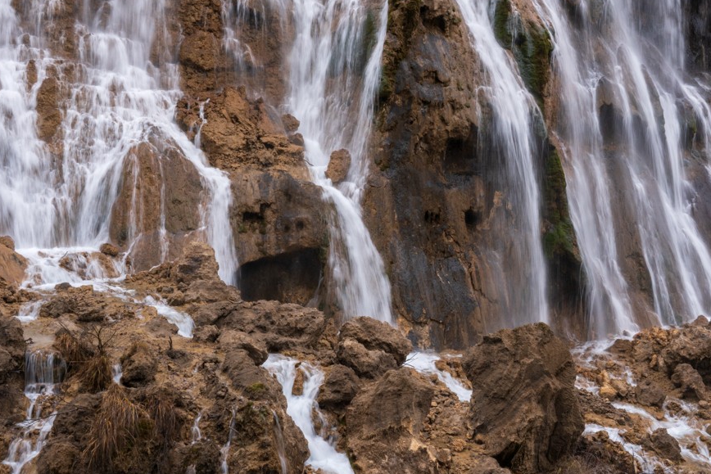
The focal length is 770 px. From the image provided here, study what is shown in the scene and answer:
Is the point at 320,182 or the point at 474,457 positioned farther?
the point at 320,182

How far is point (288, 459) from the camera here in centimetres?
845

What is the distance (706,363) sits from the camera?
13.5 metres

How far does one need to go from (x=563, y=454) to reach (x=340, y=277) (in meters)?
5.59

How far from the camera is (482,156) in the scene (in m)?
15.8

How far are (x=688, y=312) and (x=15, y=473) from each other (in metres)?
15.2

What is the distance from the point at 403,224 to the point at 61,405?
7883 millimetres

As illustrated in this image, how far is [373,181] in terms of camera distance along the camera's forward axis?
49.8ft

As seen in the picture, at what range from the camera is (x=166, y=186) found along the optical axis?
1436 centimetres

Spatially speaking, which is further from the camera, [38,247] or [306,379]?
[38,247]

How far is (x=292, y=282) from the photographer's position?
1420 centimetres

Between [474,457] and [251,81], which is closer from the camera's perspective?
[474,457]

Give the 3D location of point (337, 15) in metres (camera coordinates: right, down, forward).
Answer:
(-0.42, -5.23, 18.03)

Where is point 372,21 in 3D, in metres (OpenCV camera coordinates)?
(0.39, -4.81, 17.05)

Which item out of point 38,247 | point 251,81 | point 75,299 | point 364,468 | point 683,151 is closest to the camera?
point 364,468

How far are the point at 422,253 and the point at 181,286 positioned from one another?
4808 millimetres

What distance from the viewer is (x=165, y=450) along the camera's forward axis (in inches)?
304

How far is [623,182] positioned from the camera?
1887 centimetres

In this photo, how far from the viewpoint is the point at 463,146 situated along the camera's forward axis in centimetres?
1556

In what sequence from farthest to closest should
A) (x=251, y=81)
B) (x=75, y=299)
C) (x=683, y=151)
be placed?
(x=683, y=151) → (x=251, y=81) → (x=75, y=299)

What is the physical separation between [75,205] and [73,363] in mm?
5683

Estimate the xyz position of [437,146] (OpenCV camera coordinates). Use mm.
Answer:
(1657, -1824, 15298)

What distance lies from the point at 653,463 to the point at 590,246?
779 cm
